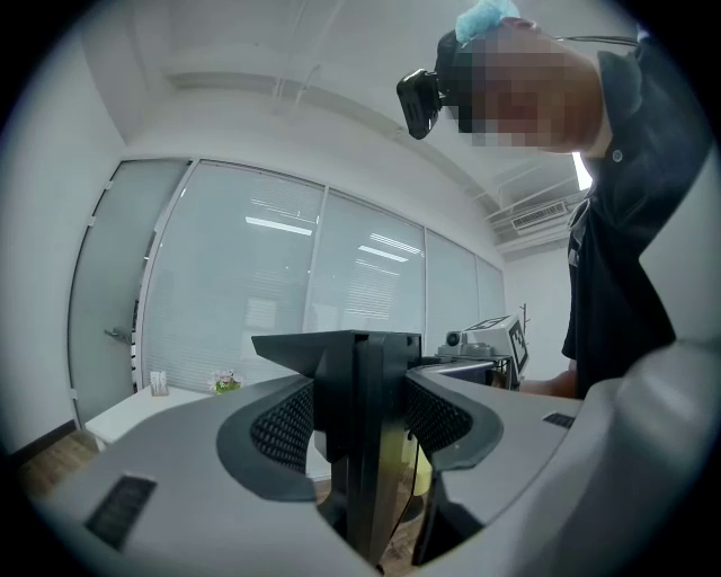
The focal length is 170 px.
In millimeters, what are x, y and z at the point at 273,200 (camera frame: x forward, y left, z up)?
(1059, 627, 640)

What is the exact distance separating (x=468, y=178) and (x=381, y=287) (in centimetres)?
230.9

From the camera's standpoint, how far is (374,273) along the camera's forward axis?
1.316m

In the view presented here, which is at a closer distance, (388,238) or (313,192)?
(313,192)

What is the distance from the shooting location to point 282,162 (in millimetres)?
1097

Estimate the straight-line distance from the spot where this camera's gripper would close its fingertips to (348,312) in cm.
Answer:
107.8

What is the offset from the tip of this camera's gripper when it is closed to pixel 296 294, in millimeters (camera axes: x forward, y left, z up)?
(944, 419, 18)

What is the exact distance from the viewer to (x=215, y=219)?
0.878 metres

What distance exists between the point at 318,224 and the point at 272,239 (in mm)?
343

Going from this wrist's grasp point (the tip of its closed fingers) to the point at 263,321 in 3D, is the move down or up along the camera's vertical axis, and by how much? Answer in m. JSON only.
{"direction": "down", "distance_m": 0.145}

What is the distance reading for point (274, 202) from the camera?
41.78 inches

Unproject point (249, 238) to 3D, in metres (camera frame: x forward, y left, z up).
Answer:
(0.969, 0.724, 0.332)

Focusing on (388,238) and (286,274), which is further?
(388,238)

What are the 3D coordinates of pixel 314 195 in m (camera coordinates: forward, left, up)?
(1.196, 0.355, 0.727)

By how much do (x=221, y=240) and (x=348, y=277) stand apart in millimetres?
899

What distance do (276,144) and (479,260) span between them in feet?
8.842

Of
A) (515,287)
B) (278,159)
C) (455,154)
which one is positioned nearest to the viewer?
(278,159)

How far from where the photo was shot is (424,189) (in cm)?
175.7

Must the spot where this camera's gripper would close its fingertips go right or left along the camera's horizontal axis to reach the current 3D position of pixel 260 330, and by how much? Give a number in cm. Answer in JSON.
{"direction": "left", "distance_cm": 61.6}

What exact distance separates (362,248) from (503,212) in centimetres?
269.8

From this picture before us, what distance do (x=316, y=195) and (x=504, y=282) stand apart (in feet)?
10.309

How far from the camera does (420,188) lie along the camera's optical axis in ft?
5.695

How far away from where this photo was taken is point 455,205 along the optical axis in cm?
202.1

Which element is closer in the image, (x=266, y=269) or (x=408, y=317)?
(x=266, y=269)

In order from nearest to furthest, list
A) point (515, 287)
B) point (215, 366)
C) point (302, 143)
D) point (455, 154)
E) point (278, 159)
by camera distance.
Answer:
point (215, 366)
point (278, 159)
point (302, 143)
point (455, 154)
point (515, 287)

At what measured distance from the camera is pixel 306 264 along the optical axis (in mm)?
1106

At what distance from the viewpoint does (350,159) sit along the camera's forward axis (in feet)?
4.525
